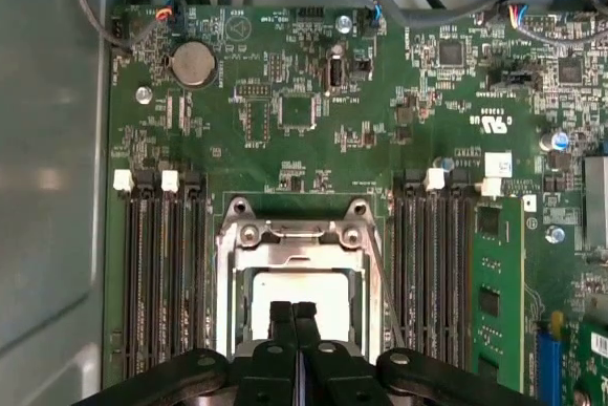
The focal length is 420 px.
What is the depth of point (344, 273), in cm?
18.8
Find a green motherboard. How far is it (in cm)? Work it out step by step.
Pixel: (318, 107)
Edges: (107, 197), (584, 209)
Apparent size = sqrt((584 - 107)^2 + (209 - 197)^2) = 477 px
Real size ≈ 22.6 cm
Distance = focal length * real size / apparent size = 420 * 22.6 / 477 = 19.9 cm
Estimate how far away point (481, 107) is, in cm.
19.8
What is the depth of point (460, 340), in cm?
18.8
